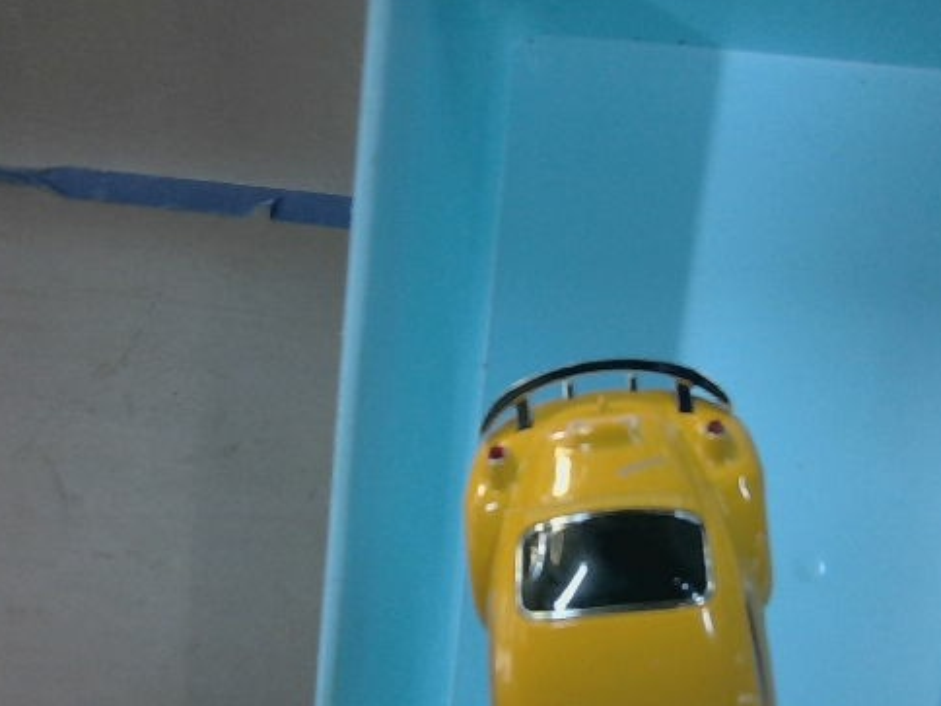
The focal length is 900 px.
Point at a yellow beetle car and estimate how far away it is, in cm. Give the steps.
Position in the image: (615, 498)
Edge pixels: (491, 643), (762, 628)
Span in pixels = √((762 − 491)² + (643 − 628)²) = 271 px
True span ≈ 3.9 cm
Distance = focal length × true span / span in pixels = 900 × 3.9 / 271 = 13.0 cm
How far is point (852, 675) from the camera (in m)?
0.289
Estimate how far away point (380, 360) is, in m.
0.200
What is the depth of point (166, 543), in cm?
31.0
